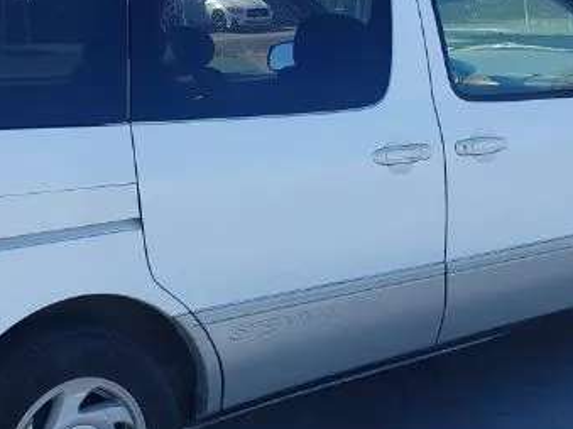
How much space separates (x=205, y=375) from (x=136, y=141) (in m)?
0.79

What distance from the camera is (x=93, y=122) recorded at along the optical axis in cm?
332

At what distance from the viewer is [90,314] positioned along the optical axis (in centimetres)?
342

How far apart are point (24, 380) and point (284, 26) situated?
5.05ft

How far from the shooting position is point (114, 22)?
136 inches

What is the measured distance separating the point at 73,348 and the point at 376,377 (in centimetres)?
223

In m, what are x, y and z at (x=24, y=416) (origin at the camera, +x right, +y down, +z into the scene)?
(-0.73, 0.56, 3.20)

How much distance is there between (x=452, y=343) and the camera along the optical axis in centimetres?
448

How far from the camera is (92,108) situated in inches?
131

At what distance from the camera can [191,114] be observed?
11.6ft

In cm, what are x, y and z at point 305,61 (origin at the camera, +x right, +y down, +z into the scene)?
(6, -50, 392)

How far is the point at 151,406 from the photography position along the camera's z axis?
11.5ft

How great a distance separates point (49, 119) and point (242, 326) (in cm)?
93

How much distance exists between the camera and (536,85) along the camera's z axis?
464cm

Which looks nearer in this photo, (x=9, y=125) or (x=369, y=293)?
(x=9, y=125)

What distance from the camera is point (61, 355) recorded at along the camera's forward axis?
10.6 feet

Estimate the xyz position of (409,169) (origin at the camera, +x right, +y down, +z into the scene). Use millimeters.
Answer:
(414, -150, 4073)

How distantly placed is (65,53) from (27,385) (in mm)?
950

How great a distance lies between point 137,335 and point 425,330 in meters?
1.19
